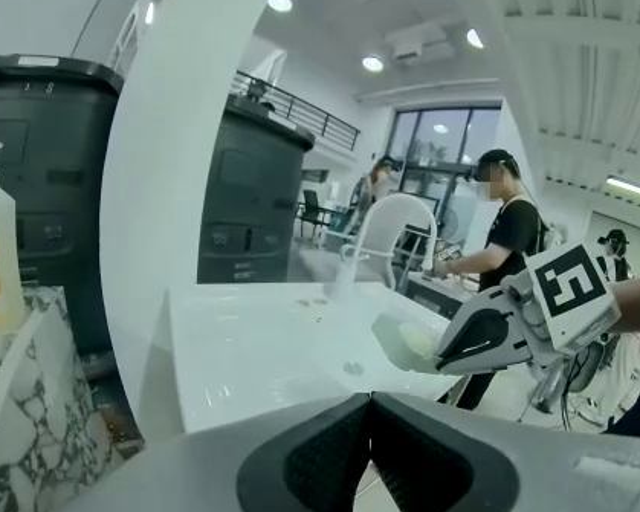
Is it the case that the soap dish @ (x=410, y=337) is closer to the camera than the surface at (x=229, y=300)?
Yes
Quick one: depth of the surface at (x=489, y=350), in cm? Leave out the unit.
18.1
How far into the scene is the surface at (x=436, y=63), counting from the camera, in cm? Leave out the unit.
421.8
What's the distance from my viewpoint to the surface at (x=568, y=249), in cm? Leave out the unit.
12.7
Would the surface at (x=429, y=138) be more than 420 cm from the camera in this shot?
Yes
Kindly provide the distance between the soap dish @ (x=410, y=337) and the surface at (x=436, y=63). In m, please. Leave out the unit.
6.706
